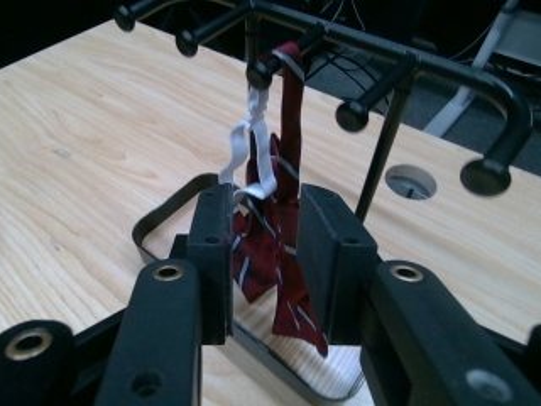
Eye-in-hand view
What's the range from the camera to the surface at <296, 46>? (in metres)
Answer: 0.164 m.
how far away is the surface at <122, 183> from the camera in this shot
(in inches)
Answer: 14.2 in.
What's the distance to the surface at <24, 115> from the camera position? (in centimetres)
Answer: 42.6 cm.
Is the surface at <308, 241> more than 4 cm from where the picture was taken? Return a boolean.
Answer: True
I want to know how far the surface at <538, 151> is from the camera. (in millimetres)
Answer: 1434 mm.
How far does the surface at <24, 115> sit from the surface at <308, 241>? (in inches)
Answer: 18.5 in.
